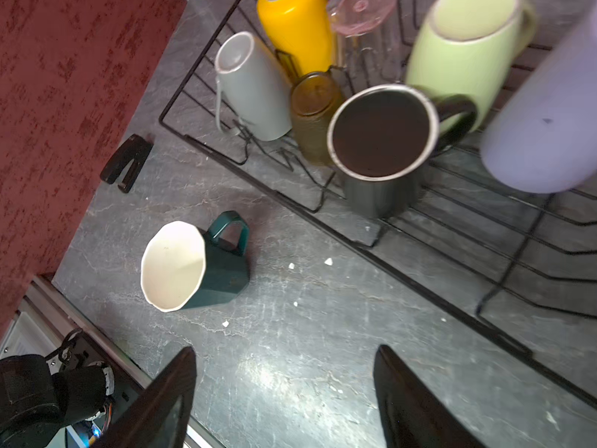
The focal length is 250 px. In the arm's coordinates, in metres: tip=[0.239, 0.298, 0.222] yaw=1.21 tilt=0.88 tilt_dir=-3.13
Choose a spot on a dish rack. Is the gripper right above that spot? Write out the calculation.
Dish rack: pixel (428, 282)
Going straight down, the gripper lands at: (358, 331)
Offset right in the picture: about 0.074 m
Offset up in the picture: about 0.046 m
Picture right, in the arm's axes = (cos(yaw), sin(yaw)) = (cos(1.21), sin(1.21)) = (0.353, 0.936)
Picture up, in the arm's axes = (-sin(yaw), cos(yaw)) = (-0.936, 0.353)
Move = offset right * picture right + offset up * picture up = 0.074 * (0.353, 0.936) + 0.046 * (-0.936, 0.353) = (-0.017, 0.086) m
Goal = tip + move = (0.239, 0.298) + (-0.017, 0.086) = (0.222, 0.384) m
Length of the move = sqrt((-0.017)^2 + 0.086^2) = 0.088 m
Lined up (within 0.02 m)? 0.088 >= 0.02, so no
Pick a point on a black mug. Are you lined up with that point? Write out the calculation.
Black mug: pixel (381, 131)
Going straight down, the gripper lands at: (358, 331)
Offset right in the picture: about 0.047 m
Offset up in the picture: about 0.142 m
Picture right, in the arm's axes = (cos(yaw), sin(yaw)) = (cos(1.21), sin(1.21)) = (0.353, 0.936)
Picture up, in the arm's axes = (-sin(yaw), cos(yaw)) = (-0.936, 0.353)
Move = offset right * picture right + offset up * picture up = 0.047 * (0.353, 0.936) + 0.142 * (-0.936, 0.353) = (-0.116, 0.094) m
Goal = tip + move = (0.239, 0.298) + (-0.116, 0.094) = (0.123, 0.392) m
Length of the move = sqrt((-0.116)^2 + 0.094^2) = 0.149 m
Lined up (within 0.02 m)? 0.149 >= 0.02, so no
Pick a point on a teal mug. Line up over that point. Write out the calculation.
Teal mug: pixel (206, 267)
Going straight down, the gripper lands at: (358, 331)
Offset right in the picture: about -0.118 m
Offset up in the picture: about 0.054 m
Picture right, in the arm's axes = (cos(yaw), sin(yaw)) = (cos(1.21), sin(1.21)) = (0.353, 0.936)
Picture up, in the arm's axes = (-sin(yaw), cos(yaw)) = (-0.936, 0.353)
Move = offset right * picture right + offset up * picture up = -0.118 * (0.353, 0.936) + 0.054 * (-0.936, 0.353) = (-0.092, -0.091) m
Goal = tip + move = (0.239, 0.298) + (-0.092, -0.091) = (0.147, 0.207) m
Length of the move = sqrt((-0.092)^2 + (-0.091)^2) = 0.129 m
Lined up before moving (within 0.02 m)? 0.129 >= 0.02, so no
